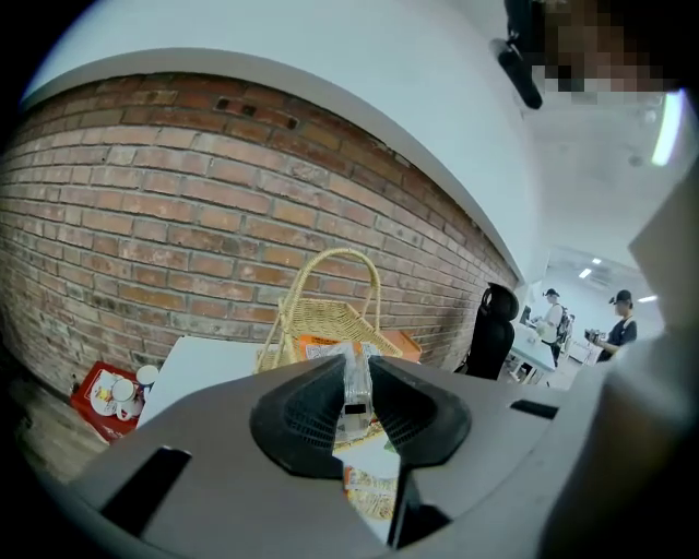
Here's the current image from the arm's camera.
distance camera to the basket at pixel (322, 320):
33.6 cm
measured depth of the spot at (292, 201):
38.7 cm
the spot at (220, 245) depth:
33.6 cm
the spot at (352, 167) depth estimate:
42.5 cm
distance from the basket at pixel (322, 320) to the spot at (221, 321):
30.9 cm
distance from camera to the spot at (222, 357):
33.5 cm
viewer distance to the spot at (247, 252):
37.2 cm
